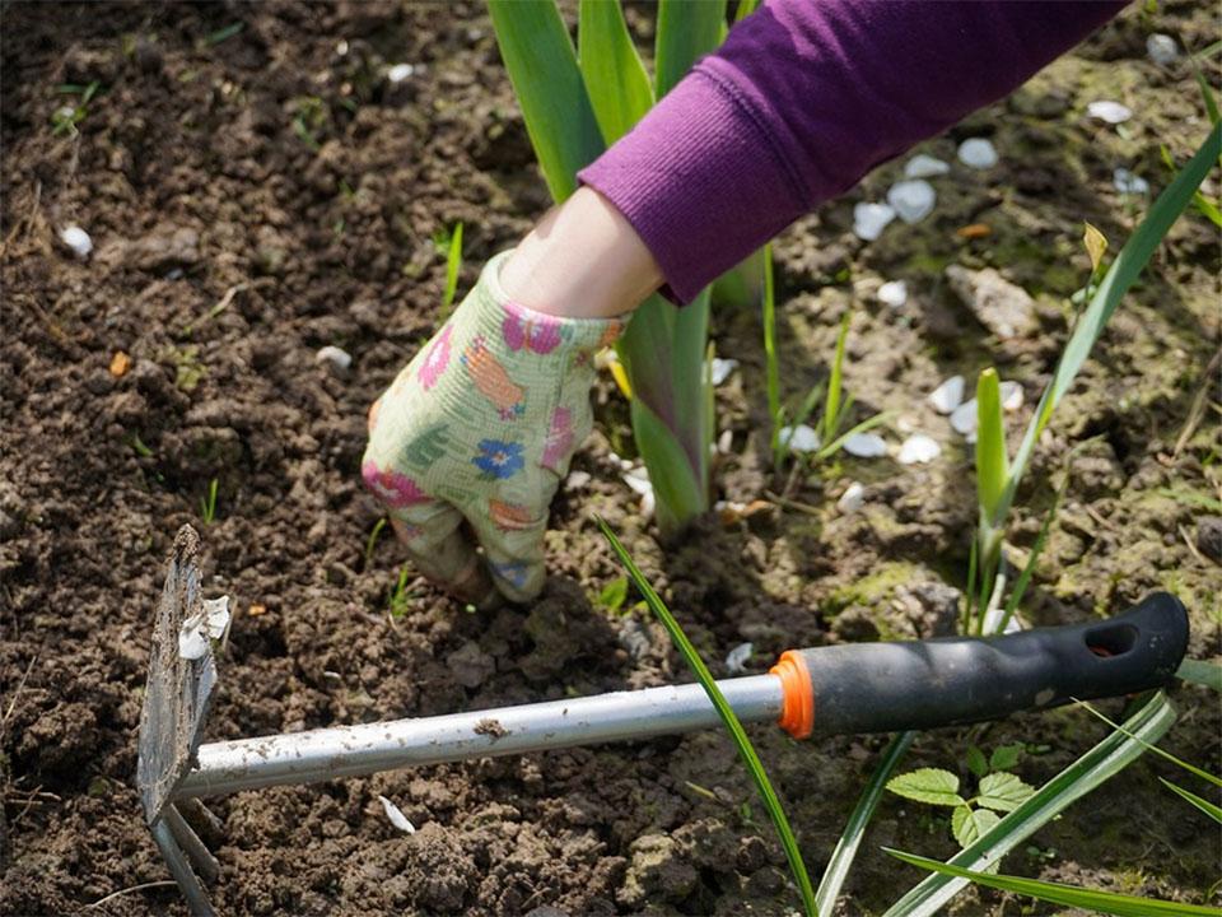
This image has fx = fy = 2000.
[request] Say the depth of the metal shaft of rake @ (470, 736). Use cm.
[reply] 71.9
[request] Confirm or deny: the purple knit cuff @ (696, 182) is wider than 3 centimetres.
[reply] Yes.
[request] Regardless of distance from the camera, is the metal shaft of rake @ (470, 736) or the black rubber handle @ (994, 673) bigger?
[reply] metal shaft of rake
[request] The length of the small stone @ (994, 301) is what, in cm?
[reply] 5.0
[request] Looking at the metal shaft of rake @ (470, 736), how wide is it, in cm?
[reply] 1.5
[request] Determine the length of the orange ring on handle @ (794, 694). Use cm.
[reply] 3.3
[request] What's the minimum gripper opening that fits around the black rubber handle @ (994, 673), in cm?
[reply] 3.0
